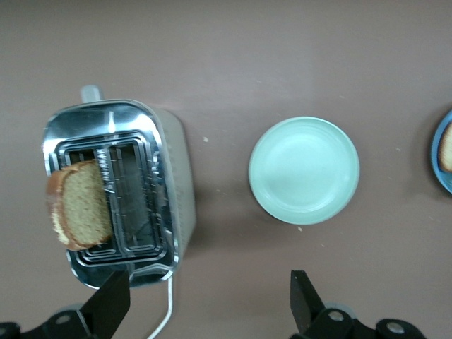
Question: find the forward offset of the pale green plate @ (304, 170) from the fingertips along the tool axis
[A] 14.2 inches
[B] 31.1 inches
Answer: A

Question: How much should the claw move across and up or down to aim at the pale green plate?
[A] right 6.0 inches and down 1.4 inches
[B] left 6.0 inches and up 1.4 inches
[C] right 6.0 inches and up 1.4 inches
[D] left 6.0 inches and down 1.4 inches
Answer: C

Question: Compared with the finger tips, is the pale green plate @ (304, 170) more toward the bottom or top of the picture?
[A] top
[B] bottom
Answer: A

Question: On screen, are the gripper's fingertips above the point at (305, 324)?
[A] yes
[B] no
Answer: A

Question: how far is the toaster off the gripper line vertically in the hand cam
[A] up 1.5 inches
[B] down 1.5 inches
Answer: A

